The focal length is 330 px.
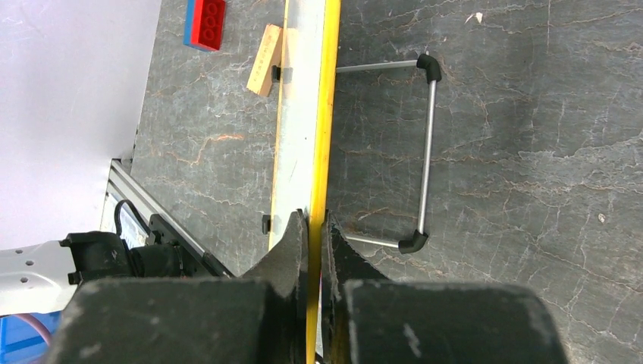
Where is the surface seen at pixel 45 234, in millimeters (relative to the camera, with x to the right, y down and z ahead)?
(-525, 99, 623)

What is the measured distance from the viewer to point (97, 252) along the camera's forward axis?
1.239 ft

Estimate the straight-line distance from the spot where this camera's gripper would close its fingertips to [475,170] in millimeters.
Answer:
149

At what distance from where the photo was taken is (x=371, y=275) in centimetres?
8.1

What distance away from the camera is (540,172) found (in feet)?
0.705

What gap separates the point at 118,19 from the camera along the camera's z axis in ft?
1.845

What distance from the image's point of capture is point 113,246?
0.394m

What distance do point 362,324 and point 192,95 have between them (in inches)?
19.78

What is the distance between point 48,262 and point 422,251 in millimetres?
376

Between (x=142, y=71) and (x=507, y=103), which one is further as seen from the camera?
(x=142, y=71)

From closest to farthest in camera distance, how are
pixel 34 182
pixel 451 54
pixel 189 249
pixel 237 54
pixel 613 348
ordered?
1. pixel 613 348
2. pixel 451 54
3. pixel 237 54
4. pixel 189 249
5. pixel 34 182

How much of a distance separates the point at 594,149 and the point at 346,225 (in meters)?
0.190

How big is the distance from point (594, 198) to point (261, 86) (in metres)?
0.307

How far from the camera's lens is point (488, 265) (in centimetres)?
23.4

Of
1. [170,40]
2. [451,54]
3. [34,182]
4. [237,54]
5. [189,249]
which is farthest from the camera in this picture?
[34,182]

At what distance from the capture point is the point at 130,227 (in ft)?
1.941

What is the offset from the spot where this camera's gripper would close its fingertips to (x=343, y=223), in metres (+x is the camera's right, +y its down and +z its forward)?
(0.024, 0.021, 0.162)

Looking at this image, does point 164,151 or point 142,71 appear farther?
point 142,71

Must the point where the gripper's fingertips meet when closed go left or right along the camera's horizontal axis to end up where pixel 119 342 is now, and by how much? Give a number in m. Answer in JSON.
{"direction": "left", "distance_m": 0.017}

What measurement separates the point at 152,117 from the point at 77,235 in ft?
0.797

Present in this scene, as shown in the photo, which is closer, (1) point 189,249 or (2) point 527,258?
(2) point 527,258

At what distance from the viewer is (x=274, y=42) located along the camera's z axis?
34.8 centimetres

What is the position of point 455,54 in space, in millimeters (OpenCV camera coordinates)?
(103, -98, 248)

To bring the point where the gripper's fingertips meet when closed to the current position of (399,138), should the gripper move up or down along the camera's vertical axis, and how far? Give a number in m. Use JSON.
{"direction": "up", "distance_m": 0.054}

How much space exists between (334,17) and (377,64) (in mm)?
186

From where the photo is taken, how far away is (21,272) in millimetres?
319

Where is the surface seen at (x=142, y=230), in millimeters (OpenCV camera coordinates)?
(-303, 80, 559)
